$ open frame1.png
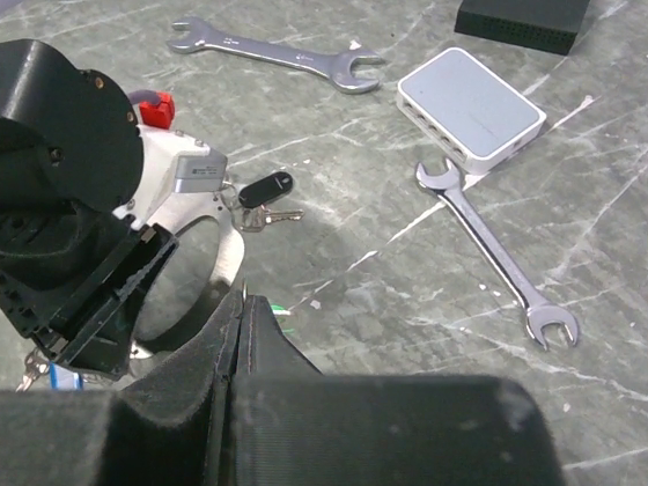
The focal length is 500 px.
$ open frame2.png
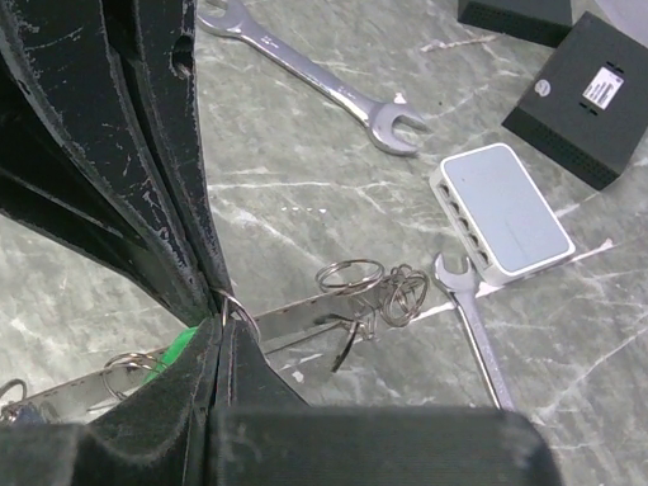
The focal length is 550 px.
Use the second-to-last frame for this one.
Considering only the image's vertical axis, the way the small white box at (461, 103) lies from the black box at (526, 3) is down.
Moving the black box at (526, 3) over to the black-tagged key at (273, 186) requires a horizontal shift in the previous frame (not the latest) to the left.
